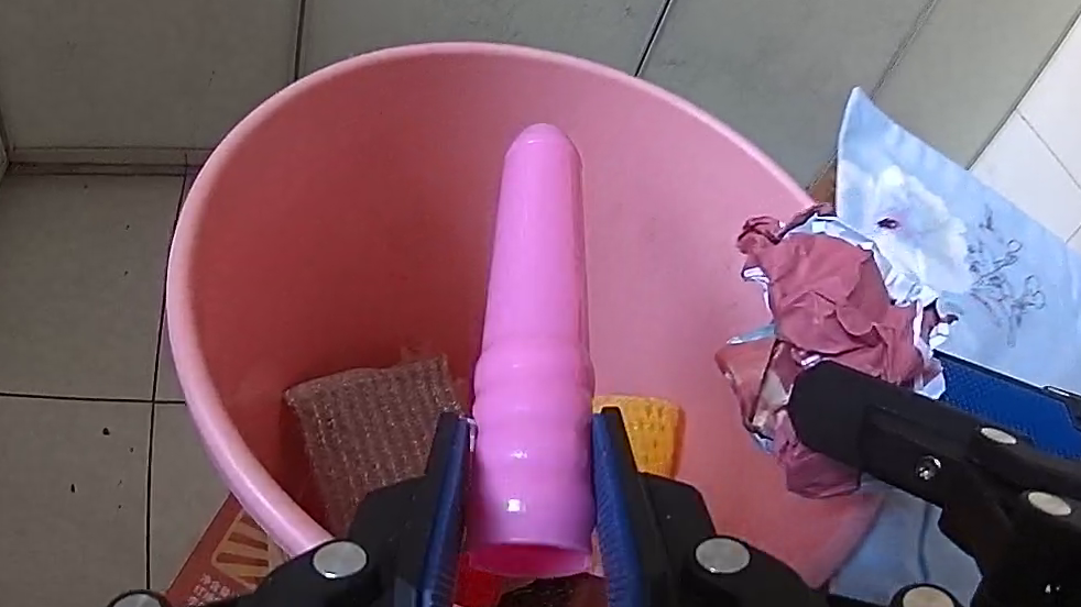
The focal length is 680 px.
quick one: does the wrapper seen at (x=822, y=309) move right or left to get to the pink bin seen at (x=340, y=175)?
left
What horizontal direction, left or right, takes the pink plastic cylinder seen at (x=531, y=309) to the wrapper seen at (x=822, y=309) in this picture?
right
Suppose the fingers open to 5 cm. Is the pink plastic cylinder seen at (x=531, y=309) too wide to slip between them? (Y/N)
N
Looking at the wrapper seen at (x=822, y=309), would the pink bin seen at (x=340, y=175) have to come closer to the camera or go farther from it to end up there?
closer
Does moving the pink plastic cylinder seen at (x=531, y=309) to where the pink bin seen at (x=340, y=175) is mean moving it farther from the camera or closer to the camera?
farther
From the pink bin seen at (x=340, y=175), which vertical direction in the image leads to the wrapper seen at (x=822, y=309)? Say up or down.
down
